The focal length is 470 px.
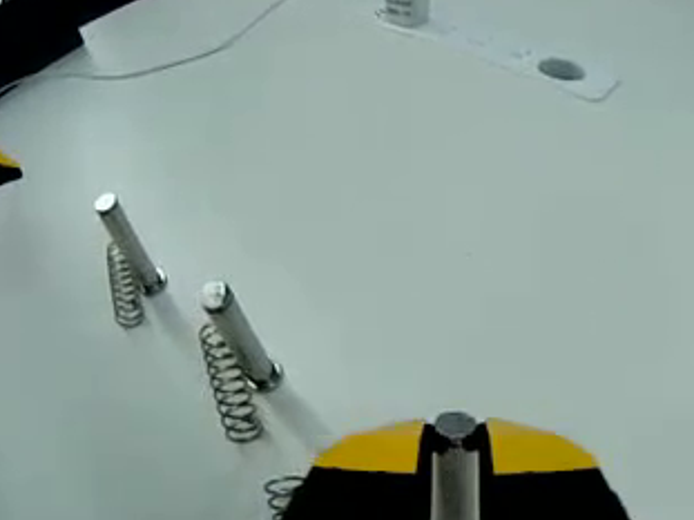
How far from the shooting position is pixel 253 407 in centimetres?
18.4

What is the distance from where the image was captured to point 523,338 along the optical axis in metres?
0.188

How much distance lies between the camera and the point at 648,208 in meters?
0.223

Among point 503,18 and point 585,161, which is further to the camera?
point 503,18

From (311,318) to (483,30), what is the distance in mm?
344

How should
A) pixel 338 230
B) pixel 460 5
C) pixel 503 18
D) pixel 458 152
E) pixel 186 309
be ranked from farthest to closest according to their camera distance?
pixel 460 5
pixel 503 18
pixel 458 152
pixel 338 230
pixel 186 309

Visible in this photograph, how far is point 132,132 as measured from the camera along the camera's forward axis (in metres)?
0.347

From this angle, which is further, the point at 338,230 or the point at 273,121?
the point at 273,121

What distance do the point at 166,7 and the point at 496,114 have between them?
545 millimetres

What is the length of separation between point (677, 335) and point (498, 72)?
254mm

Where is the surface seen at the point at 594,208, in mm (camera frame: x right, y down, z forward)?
(133, -26, 229)

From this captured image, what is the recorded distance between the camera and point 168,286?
0.234 meters

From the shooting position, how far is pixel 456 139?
0.285m

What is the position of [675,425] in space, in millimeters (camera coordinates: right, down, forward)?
(124, 71, 146)

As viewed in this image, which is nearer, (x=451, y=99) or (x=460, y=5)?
(x=451, y=99)

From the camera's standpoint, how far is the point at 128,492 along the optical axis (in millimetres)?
164

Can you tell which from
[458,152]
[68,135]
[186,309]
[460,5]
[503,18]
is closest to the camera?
[186,309]

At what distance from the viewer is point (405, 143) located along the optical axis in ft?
0.945

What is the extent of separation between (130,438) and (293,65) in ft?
1.052

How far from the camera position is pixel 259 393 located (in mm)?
189

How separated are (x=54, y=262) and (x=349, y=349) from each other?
0.656ft

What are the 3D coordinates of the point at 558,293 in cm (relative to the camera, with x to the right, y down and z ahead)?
(9.5, 1.7, 19.9)

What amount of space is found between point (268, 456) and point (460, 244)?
134mm
